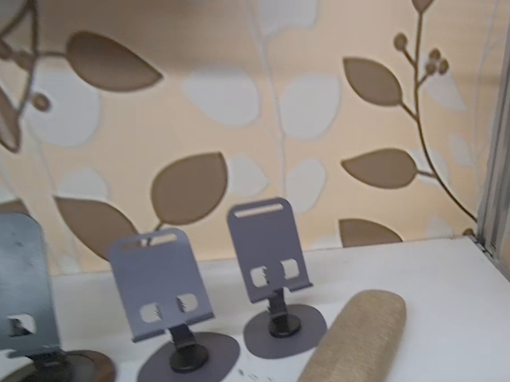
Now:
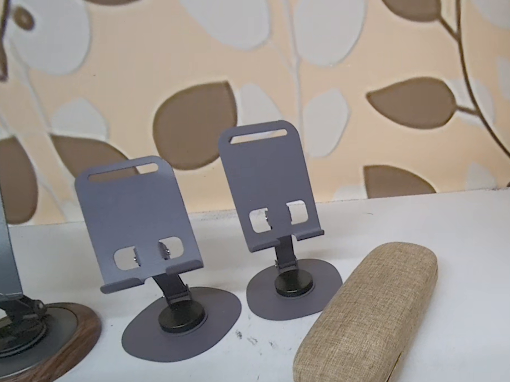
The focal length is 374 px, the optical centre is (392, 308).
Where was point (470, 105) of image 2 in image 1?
[428, 170]
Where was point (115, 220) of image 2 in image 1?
[141, 281]
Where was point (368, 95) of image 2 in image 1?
[343, 163]
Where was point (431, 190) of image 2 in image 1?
[398, 239]
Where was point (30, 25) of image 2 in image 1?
[46, 108]
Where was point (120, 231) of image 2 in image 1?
[144, 290]
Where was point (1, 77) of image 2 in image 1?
[14, 149]
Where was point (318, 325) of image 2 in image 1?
[312, 362]
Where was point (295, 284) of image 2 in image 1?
[285, 327]
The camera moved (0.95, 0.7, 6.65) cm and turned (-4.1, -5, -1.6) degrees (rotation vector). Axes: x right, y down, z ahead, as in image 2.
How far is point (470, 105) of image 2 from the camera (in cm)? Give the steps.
In image 1: (428, 170)
Lens distortion: small, but non-square pixels can throw off triangulation
Estimated depth: about 46.3 cm
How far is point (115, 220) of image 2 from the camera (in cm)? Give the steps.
In image 1: (141, 281)
Lens distortion: small
Without the rotation = (141, 281) rotated by (4.1, 5, 1.6) degrees = (185, 250)
Disparity in x = 185 - 115 = 70 px
Pixels from centre = 185 - 392 = -207 px
Depth = (focal length * move right - pixels from centre * move ahead) / disparity = (374 * 0.95 - (-207) * 6.65) / 70 = (355.3 - (-1376.55)) / 70 = 1731.85 / 70 = 24.7 cm
